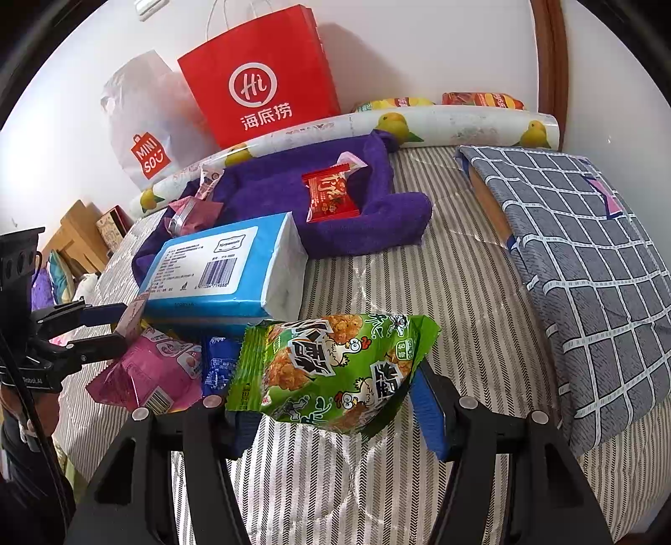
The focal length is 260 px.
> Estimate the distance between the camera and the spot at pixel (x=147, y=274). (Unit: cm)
21 centimeters
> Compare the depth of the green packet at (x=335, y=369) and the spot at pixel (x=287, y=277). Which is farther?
the spot at pixel (x=287, y=277)
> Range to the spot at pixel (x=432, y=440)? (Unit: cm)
7 centimeters
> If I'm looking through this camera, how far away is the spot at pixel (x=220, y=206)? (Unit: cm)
32 centimeters
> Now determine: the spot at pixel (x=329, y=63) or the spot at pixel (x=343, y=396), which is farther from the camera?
the spot at pixel (x=329, y=63)
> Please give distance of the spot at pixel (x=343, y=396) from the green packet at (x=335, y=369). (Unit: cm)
1 centimeter
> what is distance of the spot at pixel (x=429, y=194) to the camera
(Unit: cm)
28 centimeters
